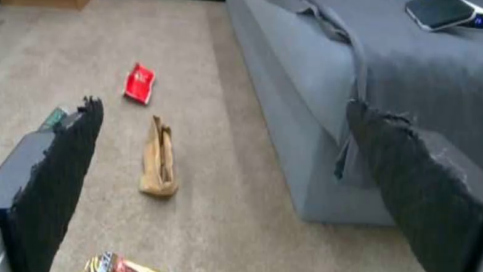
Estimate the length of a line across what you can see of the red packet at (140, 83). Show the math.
Real span ≈ 8.6 cm
Opposite edges: (126, 78), (151, 87)
Apparent span = √((151 − 126)² + (87 − 78)²) = 27 px
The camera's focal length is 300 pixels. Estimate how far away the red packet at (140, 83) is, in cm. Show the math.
Distance from the camera = focal length × real span ÷ apparent span = 300 × 8.6 ÷ 27 = 95.6 cm
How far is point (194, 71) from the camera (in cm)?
113.2
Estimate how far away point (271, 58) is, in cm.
83.3
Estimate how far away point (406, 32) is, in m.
0.515
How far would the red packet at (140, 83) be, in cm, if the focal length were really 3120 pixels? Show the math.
Distance from the camera = focal length × real span ÷ apparent span = 3120 × 8.6 ÷ 27 = 993.8 cm
